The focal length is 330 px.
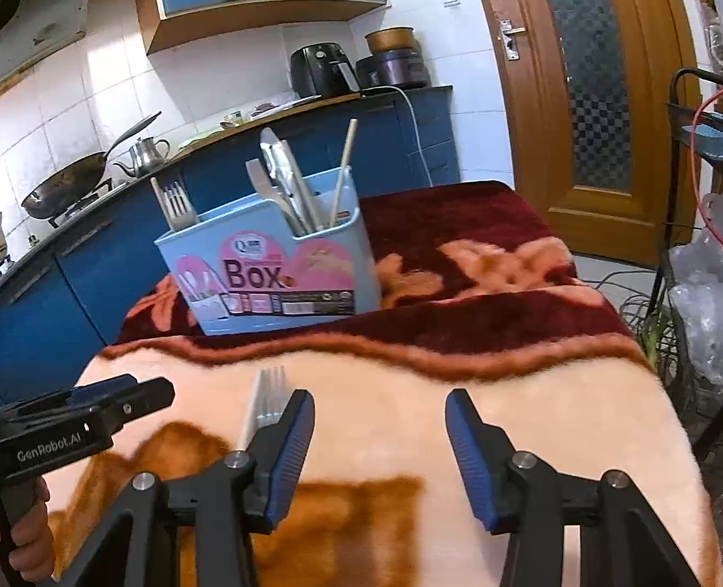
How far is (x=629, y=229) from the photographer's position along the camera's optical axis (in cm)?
100.1

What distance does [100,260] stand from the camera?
1.994 ft

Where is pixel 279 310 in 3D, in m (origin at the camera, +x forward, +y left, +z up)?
(0.276, 0.069, -0.014)

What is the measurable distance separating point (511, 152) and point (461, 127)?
269 mm

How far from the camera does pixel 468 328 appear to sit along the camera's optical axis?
0.719 feet

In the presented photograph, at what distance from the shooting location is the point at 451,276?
29.8 centimetres

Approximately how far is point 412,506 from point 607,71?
1409 mm

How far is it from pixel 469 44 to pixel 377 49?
411 mm

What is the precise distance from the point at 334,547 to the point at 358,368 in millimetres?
118

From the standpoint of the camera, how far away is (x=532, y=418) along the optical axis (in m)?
0.149

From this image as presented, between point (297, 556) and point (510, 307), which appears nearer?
point (297, 556)

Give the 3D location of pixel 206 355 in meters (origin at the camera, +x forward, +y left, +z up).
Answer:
(0.275, 0.141, -0.055)

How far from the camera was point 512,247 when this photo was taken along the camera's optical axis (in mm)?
296

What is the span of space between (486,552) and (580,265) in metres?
1.422

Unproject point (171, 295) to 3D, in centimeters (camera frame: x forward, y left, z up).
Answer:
(42.5, 27.5, 0.0)

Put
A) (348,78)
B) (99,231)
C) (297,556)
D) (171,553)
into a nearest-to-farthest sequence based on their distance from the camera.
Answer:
1. (171,553)
2. (297,556)
3. (99,231)
4. (348,78)

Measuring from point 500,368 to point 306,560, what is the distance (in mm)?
151

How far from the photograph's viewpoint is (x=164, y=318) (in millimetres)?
381

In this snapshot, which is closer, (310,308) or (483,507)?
(483,507)

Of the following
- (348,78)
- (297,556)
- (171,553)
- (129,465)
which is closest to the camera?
(171,553)

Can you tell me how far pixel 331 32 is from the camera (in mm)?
1343

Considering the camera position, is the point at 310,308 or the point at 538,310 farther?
the point at 310,308

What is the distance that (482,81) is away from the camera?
117.9cm
